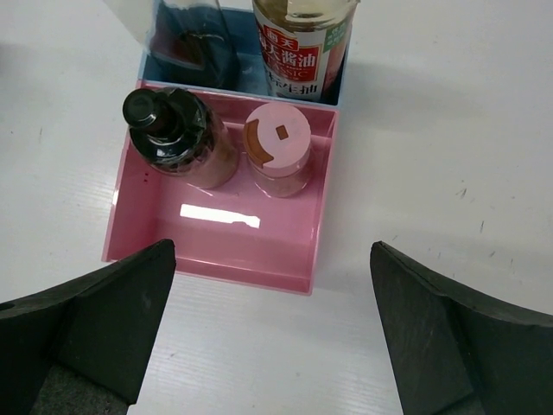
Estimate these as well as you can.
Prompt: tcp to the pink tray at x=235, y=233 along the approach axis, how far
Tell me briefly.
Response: 4 inches ahead.

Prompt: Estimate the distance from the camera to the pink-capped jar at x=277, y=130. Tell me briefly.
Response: About 9 inches.

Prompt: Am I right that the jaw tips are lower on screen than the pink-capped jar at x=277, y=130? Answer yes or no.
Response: Yes.

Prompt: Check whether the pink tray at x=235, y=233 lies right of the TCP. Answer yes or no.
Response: no

